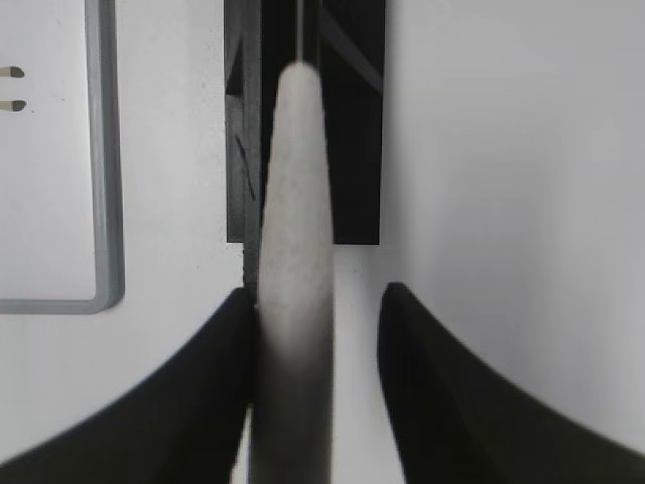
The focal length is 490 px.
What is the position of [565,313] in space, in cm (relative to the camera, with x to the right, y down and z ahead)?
(12.6, 4.7, 26.0)

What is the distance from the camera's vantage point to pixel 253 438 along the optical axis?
0.095 m

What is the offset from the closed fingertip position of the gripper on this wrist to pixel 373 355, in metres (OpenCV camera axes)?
(0.027, 0.045, 0.143)

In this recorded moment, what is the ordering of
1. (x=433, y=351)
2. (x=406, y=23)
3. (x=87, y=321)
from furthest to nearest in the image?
1. (x=87, y=321)
2. (x=406, y=23)
3. (x=433, y=351)

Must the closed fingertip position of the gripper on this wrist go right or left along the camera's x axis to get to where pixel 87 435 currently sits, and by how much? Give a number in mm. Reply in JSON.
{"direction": "left", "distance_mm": 30}

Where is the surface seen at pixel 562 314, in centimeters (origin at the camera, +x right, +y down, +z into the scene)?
(12.4, 4.7, 26.0)

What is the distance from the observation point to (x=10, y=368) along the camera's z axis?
0.872 ft

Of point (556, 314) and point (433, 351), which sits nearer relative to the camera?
point (433, 351)

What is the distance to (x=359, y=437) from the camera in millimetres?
270

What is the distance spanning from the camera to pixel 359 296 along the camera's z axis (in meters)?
0.260

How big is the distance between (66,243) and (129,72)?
0.092 m

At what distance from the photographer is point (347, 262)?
0.258 meters

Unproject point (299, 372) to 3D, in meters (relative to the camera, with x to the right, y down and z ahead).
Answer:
(-0.005, 0.028, 0.092)

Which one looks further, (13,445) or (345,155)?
(13,445)

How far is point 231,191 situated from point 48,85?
101 mm

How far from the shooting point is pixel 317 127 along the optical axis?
113 millimetres

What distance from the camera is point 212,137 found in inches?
9.85

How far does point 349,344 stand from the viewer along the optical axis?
263 mm

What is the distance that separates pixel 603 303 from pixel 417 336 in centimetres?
21.1

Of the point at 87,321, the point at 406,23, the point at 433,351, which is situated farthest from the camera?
the point at 87,321

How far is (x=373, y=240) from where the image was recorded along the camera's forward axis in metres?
0.253

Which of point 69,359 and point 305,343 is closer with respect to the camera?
point 305,343

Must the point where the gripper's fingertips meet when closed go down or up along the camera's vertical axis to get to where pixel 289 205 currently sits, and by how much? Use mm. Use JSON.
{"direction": "up", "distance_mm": 29}

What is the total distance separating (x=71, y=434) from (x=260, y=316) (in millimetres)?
41

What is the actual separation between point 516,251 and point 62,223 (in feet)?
0.759

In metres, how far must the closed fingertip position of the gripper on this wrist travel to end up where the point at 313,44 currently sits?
0.070

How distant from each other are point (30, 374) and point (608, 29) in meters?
0.343
